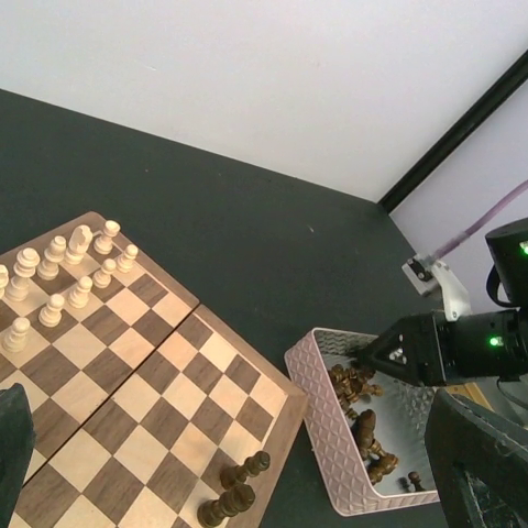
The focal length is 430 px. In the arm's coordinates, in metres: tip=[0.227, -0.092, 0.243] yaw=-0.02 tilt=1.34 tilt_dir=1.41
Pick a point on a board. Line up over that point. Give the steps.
Board: at (202, 404)
Going straight down, the gripper lands: below the picture
Offset right in the picture ≈ 0.096 m
Offset up in the picture ≈ 0.141 m
Picture right, in the arm's axes = (cos(yaw), sin(yaw)) = (cos(-0.02), sin(-0.02)) = (1.000, -0.020)
Picture up, in the arm's axes = (-sin(yaw), cos(yaw)) = (0.020, 1.000)
Move = offset right × picture right + offset up × picture up = 0.096 × (1.000, -0.020) + 0.141 × (0.020, 1.000) = (0.099, 0.139) m
New position = tip + move = (0.227, -0.092) + (0.099, 0.139) = (0.326, 0.047) m
Length of the move = √(0.099² + 0.139²) = 0.171 m
Lined up before moving (within 0.02 m)? 0.171 ≥ 0.02, so no
